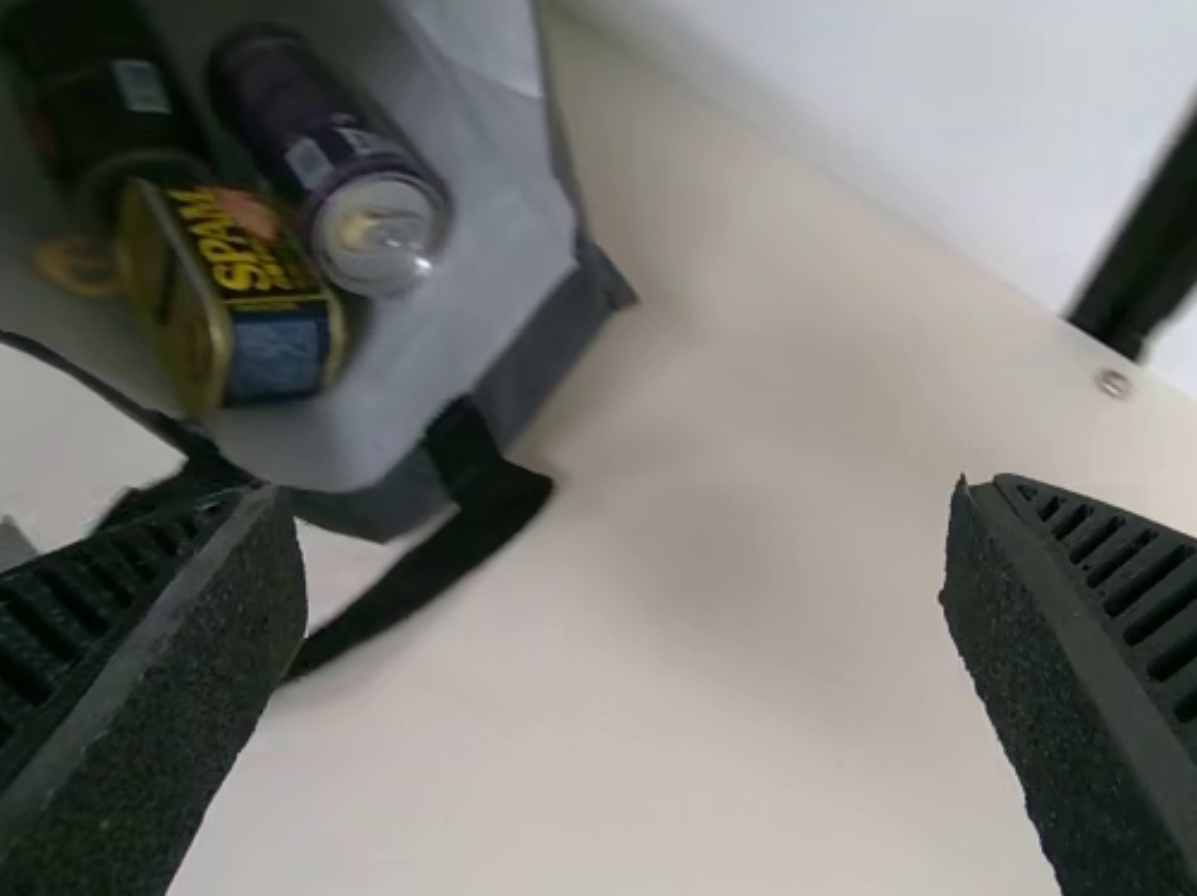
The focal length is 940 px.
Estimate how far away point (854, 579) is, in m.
0.37
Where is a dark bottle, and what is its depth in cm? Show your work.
Location: (108, 118)
Edges: (24, 120), (167, 53)
Apparent size = √((167 - 24)² + (120 - 53)²) = 158 px
True size ≈ 6.5 cm
Depth = focal length · true size / apparent size = 940 · 6.5 / 158 = 38.7 cm
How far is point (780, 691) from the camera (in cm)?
34.1
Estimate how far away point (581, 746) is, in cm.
32.6
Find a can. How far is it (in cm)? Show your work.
Location: (369, 206)
Edges: (278, 191), (376, 119)
Apparent size = √((376 - 278)² + (191 - 119)²) = 122 px
True size ≈ 4.9 cm
Depth = focal length · true size / apparent size = 940 · 4.9 / 122 = 37.8 cm
